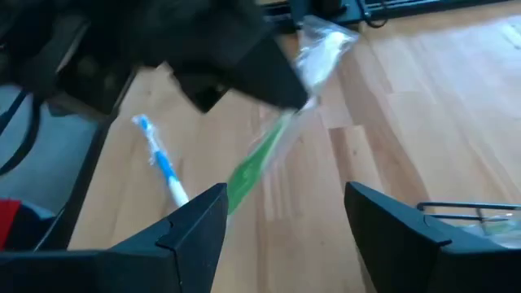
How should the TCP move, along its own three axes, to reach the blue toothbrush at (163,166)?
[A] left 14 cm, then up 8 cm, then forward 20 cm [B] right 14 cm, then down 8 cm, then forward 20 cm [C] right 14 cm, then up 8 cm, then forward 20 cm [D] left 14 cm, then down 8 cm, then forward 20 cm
D
